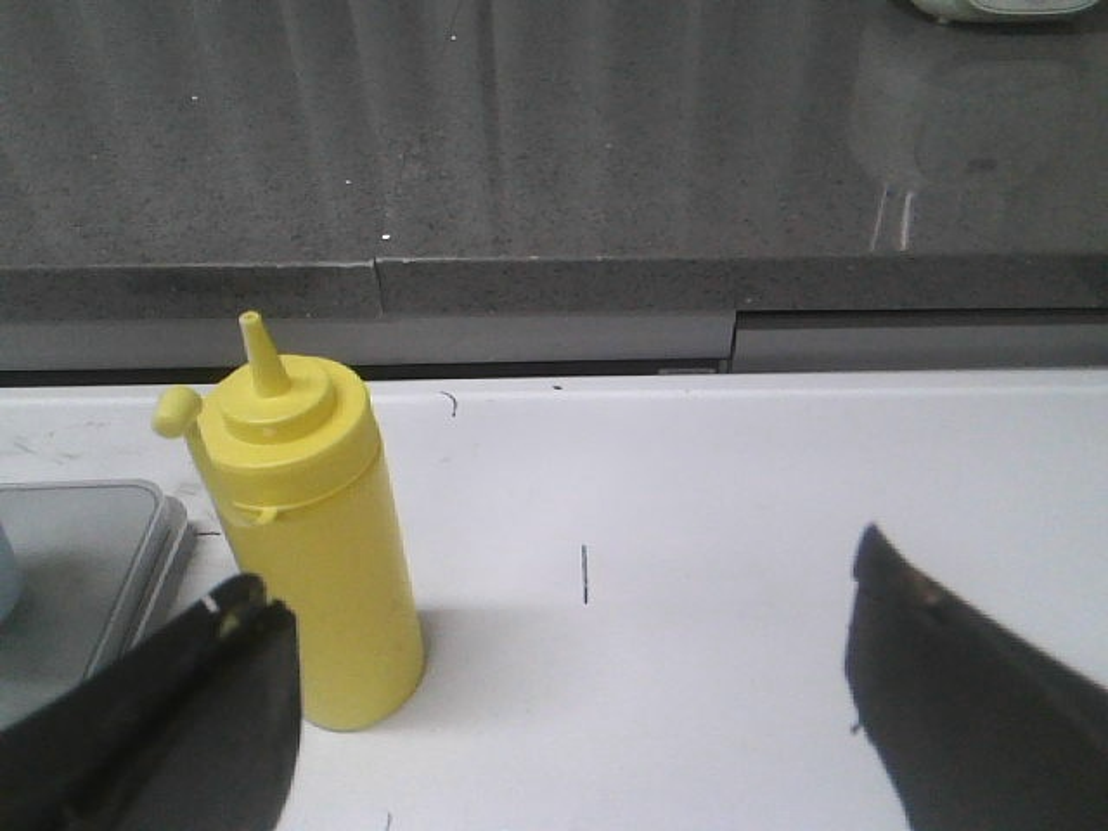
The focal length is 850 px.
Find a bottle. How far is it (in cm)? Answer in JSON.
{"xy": [286, 449], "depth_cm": 27.9}
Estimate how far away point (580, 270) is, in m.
0.509
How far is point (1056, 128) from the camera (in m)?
0.639
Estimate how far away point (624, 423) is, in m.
0.534
